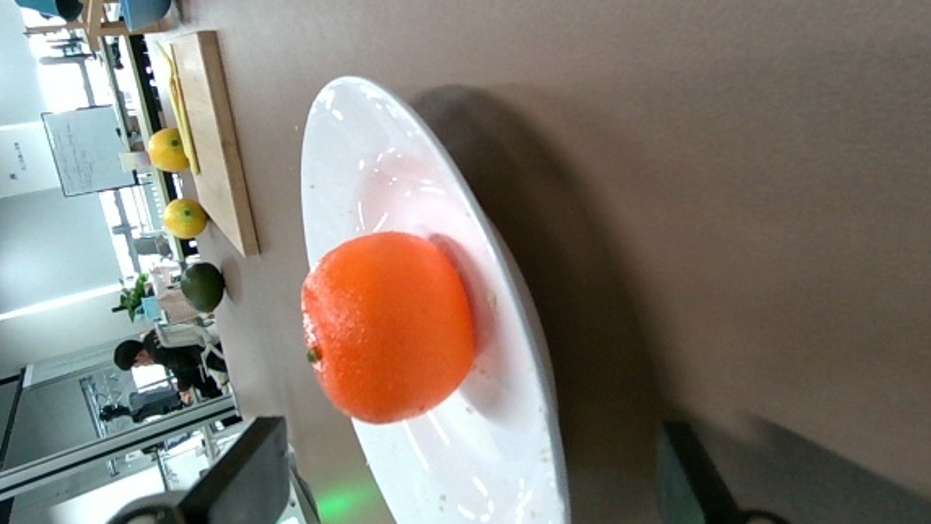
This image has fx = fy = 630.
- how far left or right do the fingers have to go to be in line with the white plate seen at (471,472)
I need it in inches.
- 0.4 inches left
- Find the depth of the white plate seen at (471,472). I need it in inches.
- about 10.9 inches
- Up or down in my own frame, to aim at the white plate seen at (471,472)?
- down
